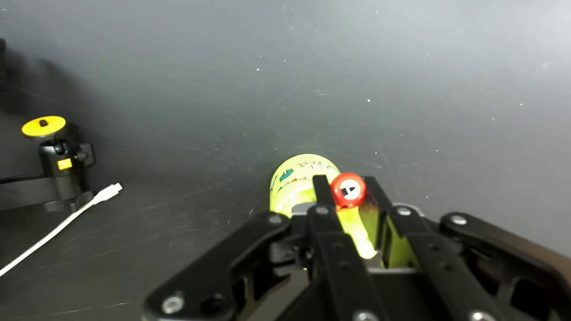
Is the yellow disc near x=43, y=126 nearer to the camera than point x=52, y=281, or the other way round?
yellow disc near x=43, y=126
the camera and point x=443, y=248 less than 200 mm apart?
yes
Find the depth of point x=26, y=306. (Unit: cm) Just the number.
39.8
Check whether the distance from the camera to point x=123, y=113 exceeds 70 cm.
no
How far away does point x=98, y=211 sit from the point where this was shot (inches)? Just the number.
14.5
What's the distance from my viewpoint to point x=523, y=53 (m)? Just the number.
0.345
